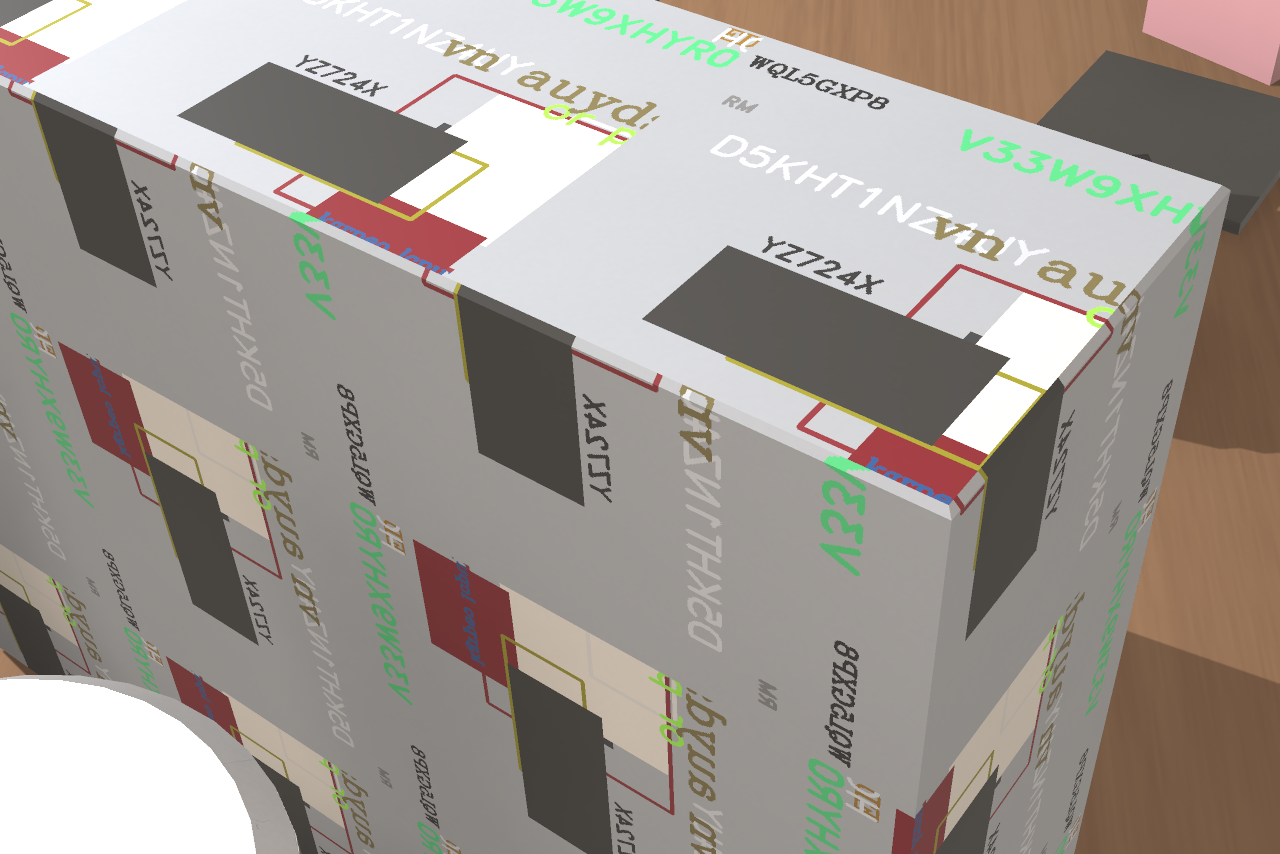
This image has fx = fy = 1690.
<question>How far is the tile @ [1178, 126] beyond the spot at [623, 232] as seen from the camera?</question>
<answer>29.1 cm</answer>
<question>Is the spot at [278, 798] in excess of 9.4 cm from the lens? Return a boolean.</question>
<answer>true</answer>
<question>what depth is the spot at [1094, 661] at</question>
<answer>22.2 cm</answer>
<question>Taking depth into account, what's the distance between the spot at [81, 461] and the tile @ [1178, 126]?</question>
<answer>32.8 cm</answer>
<question>Estimate the distance from the camera to the spot at [898, 1].</question>
<answer>53.7 cm</answer>
<question>How far away does the spot at [181, 635] sit from the point where this was shot?</question>
<answer>27.9 cm</answer>
<question>Estimate the true distance between the spot at [181, 635] and the spot at [1094, 661].</question>
<answer>14.7 cm</answer>
